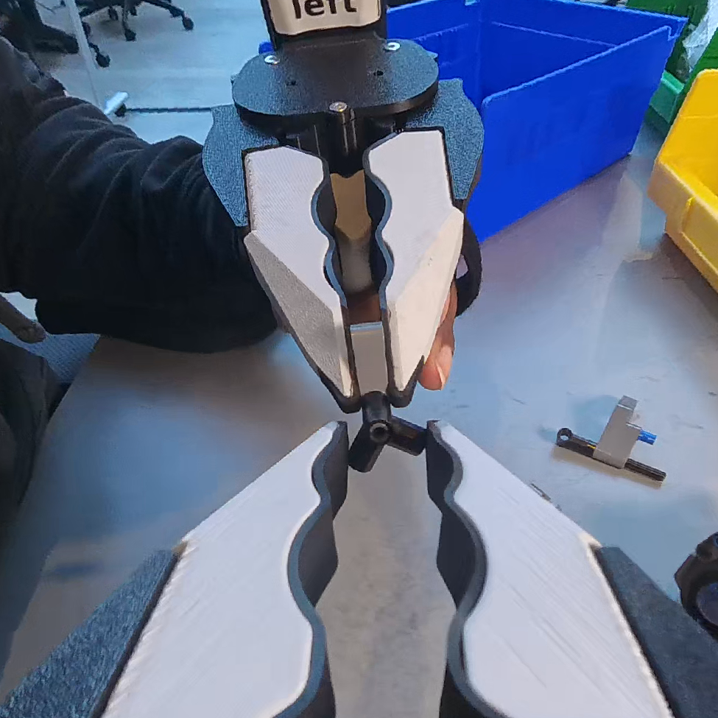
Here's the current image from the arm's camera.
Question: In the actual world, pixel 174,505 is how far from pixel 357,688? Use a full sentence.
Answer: The straight-line distance between pixel 174,505 and pixel 357,688 is 5.0 inches.

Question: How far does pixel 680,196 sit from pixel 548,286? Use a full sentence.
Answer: The estimated distance from pixel 680,196 to pixel 548,286 is 4.1 inches.

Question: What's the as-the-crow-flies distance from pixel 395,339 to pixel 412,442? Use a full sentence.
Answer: The 3D distance between pixel 395,339 and pixel 412,442 comes to 1.2 inches.

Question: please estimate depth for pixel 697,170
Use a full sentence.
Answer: Pixel 697,170 sits 17.9 inches from the camera.

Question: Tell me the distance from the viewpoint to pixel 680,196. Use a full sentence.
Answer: From where the picture was taken, pixel 680,196 is about 16.5 inches away.

